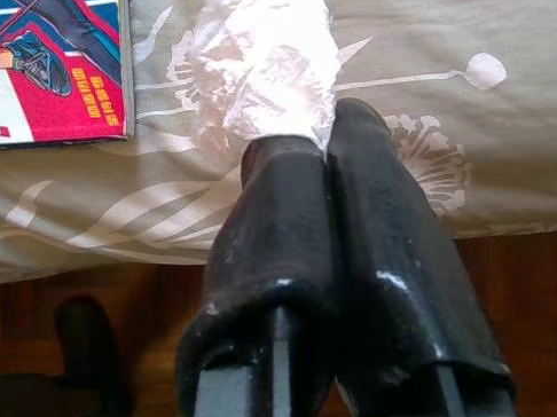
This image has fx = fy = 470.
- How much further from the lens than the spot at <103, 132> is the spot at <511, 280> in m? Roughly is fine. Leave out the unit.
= 0.47
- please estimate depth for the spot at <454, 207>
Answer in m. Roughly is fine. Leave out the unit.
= 0.28
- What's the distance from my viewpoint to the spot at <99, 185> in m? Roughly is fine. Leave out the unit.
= 0.28
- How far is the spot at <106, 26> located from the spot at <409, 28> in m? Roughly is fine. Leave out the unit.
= 0.17
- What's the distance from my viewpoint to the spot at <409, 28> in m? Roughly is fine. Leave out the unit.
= 0.24
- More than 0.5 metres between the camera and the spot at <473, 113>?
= no
